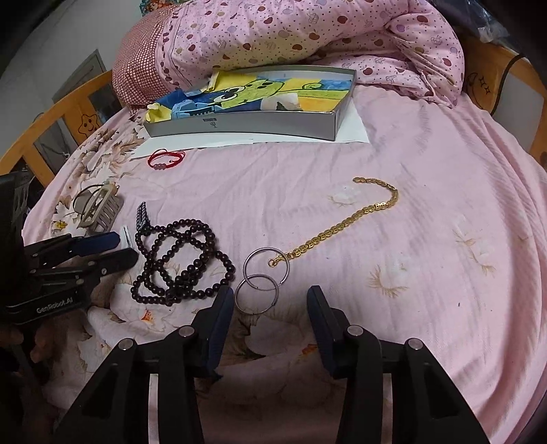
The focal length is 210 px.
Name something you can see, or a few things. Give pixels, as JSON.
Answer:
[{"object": "gold chain", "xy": [345, 225]}]

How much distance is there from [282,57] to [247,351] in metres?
0.487

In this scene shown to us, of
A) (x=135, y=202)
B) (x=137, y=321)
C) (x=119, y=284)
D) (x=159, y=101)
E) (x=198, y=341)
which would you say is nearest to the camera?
(x=198, y=341)

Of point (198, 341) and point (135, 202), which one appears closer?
point (198, 341)

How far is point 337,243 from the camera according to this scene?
0.134 meters

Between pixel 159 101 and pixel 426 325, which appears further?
pixel 159 101

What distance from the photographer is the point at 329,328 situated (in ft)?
0.260

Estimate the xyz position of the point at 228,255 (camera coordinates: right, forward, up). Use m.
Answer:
(-0.029, 0.146, -0.012)

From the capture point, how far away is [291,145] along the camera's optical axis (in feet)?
0.684

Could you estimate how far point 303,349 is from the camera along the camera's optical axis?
9.6cm

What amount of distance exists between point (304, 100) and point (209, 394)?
1.204ft

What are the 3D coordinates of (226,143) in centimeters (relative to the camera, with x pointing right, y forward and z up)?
(-5.3, 23.8, 11.6)

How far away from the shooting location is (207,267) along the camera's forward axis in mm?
142

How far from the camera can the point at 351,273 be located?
0.390 ft

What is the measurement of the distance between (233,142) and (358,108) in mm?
188

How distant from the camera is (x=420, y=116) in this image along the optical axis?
0.202 meters

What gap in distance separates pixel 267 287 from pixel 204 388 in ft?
0.242

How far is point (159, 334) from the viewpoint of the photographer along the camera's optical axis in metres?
0.114
